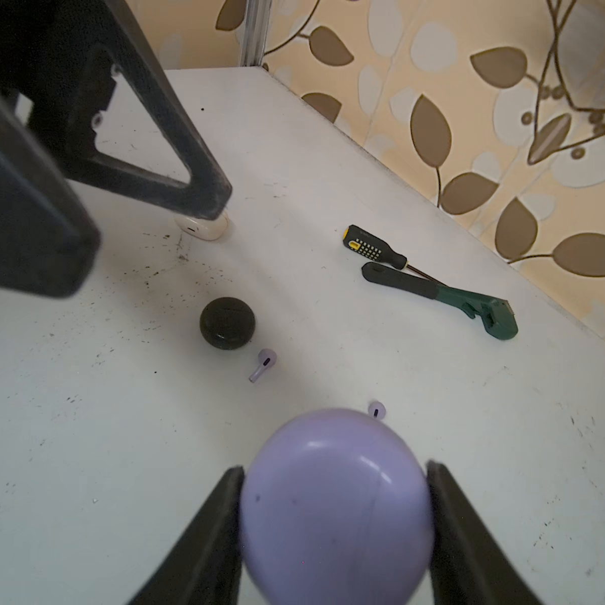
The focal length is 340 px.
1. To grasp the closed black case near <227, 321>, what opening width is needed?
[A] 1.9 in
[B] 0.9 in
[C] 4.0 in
A
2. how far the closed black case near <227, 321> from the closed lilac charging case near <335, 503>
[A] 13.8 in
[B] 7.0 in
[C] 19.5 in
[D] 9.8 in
D
